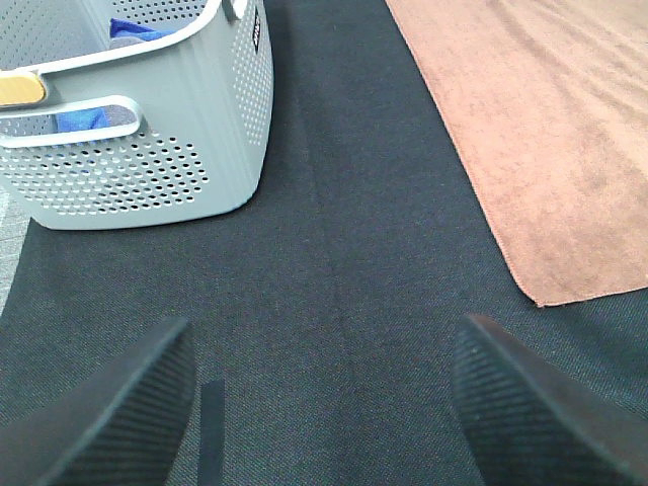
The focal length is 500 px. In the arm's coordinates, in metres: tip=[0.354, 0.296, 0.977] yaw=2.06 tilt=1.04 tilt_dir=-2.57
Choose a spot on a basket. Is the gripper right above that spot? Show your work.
Basket: pixel (153, 163)
Going straight down, the gripper lands: below the image
Offset right in the image ≈ -0.156 m
Offset up in the image ≈ 0.238 m
Image right, in the arm's axes = (cos(yaw), sin(yaw)) = (cos(2.06), sin(2.06)) = (-0.470, 0.883)
Image up, in the arm's axes = (-sin(yaw), cos(yaw)) = (-0.883, -0.470)
Move = offset right * image right + offset up * image up = -0.156 * (-0.470, 0.883) + 0.238 * (-0.883, -0.470) = (-0.137, -0.250) m
Goal = tip + move = (0.354, 0.296) + (-0.137, -0.250) = (0.217, 0.046) m
Length of the move = sqrt((-0.137)^2 + (-0.250)^2) = 0.285 m
Lined up (within 0.02 m)? 0.285 >= 0.02, so no
